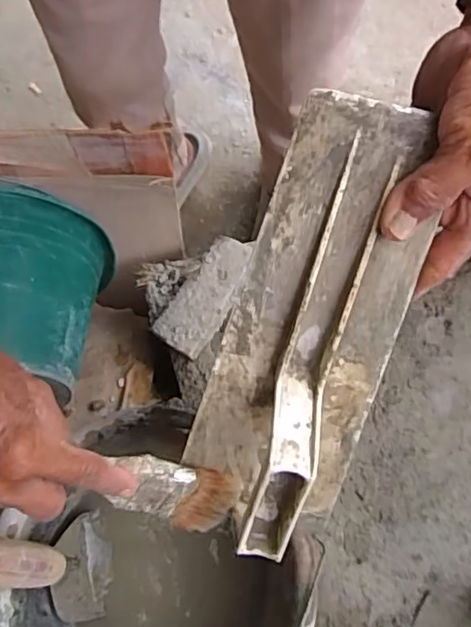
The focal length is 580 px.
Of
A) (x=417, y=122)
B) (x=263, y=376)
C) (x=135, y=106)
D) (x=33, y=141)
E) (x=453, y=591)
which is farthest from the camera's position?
(x=453, y=591)

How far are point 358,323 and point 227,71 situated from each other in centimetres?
88.6

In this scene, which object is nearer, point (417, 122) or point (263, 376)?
point (417, 122)

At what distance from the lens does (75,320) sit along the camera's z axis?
60.7 cm

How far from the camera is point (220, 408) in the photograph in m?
0.384

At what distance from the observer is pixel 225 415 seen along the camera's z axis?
38.7 centimetres

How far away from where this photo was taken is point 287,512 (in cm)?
36.1

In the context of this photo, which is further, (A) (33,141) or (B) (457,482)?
(B) (457,482)

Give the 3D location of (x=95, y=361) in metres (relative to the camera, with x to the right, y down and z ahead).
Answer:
(-0.171, 0.059, 0.708)

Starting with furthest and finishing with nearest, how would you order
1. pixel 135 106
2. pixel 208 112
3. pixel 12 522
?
pixel 208 112, pixel 135 106, pixel 12 522

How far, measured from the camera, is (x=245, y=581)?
54.1cm

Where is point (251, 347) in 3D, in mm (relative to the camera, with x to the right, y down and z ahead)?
(10, 20, 363)

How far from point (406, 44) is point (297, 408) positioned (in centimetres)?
100.7

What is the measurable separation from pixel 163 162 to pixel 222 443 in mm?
304

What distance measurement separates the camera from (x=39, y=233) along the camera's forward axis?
58.6cm

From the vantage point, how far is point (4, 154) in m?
0.516

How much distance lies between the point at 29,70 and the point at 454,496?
3.546 ft

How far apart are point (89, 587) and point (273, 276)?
36.8cm

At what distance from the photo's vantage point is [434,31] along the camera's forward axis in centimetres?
113.0

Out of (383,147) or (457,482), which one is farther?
(457,482)

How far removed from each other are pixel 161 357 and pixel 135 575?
11.23 inches

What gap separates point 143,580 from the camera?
1.800 ft

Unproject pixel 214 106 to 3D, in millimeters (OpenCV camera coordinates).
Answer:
(-41, -395, 1090)
